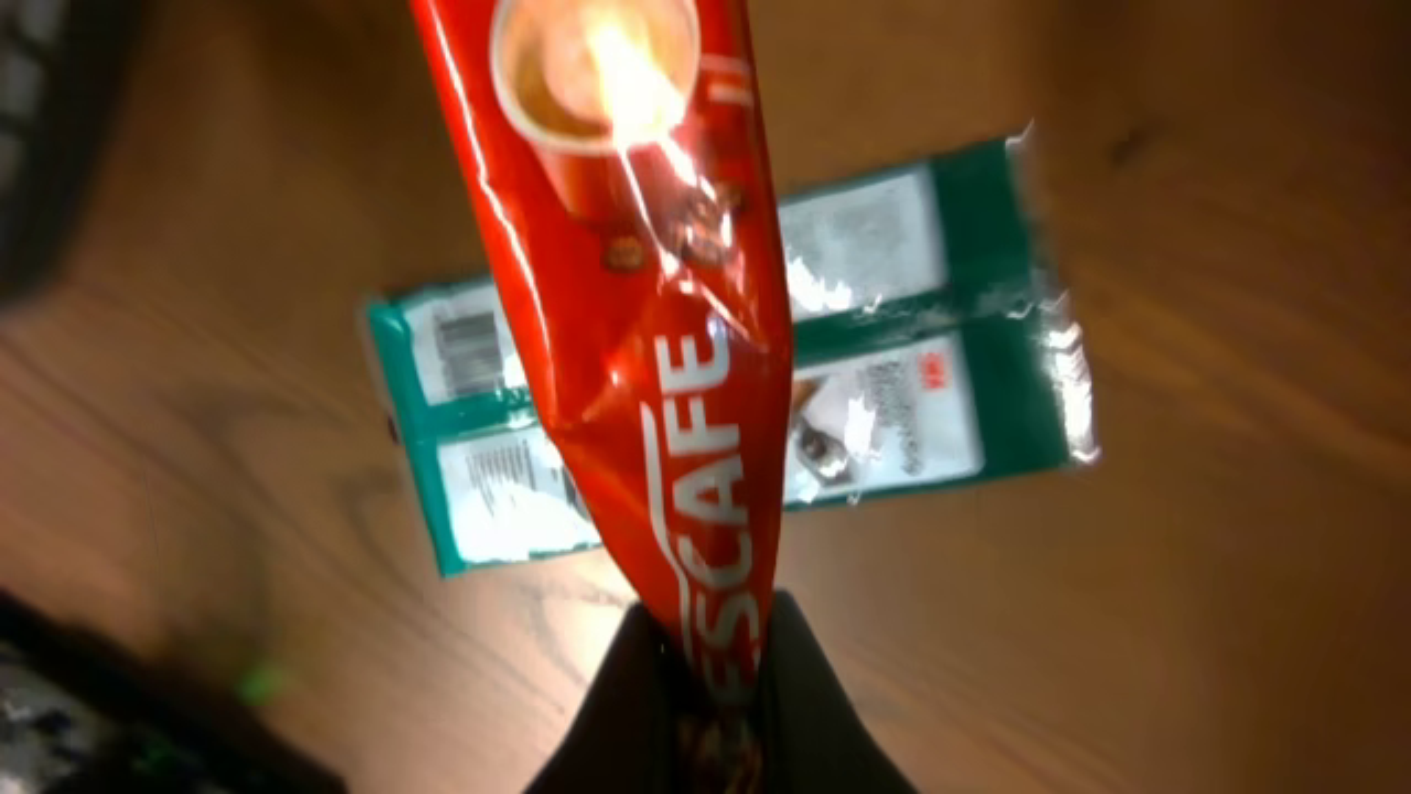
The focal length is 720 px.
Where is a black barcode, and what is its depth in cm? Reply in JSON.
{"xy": [468, 340], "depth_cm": 34.3}
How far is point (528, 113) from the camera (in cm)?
7.1
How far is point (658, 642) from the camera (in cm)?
7.8
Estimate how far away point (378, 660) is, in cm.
37.7
